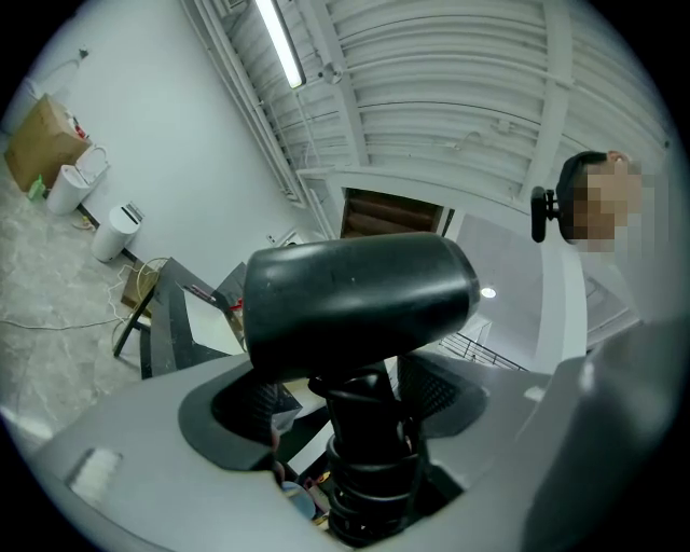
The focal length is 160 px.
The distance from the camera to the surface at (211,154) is 1.6 m.
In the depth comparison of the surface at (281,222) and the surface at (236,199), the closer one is the surface at (236,199).
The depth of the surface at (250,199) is 2.4 m.
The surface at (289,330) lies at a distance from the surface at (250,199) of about 3.0 m.
